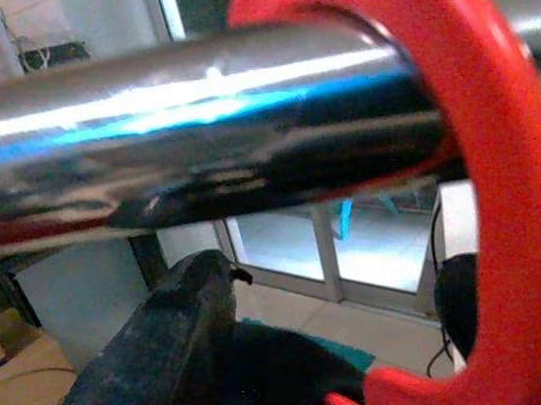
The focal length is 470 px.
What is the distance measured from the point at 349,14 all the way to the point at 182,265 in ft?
0.196

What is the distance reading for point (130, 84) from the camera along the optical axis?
6.4 cm

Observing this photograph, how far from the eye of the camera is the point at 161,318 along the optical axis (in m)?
0.071

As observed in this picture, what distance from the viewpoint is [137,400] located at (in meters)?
0.058

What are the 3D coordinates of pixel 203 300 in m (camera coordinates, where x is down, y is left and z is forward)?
(0.016, 0.011, 0.077)

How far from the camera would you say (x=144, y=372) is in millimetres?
61

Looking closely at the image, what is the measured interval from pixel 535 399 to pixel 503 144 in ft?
0.106

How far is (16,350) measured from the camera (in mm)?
1092

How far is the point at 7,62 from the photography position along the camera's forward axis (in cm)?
100.1

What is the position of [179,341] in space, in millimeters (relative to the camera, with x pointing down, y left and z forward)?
(20, 13, 67)

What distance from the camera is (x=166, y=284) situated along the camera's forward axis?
0.085 metres

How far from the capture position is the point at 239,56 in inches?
2.44
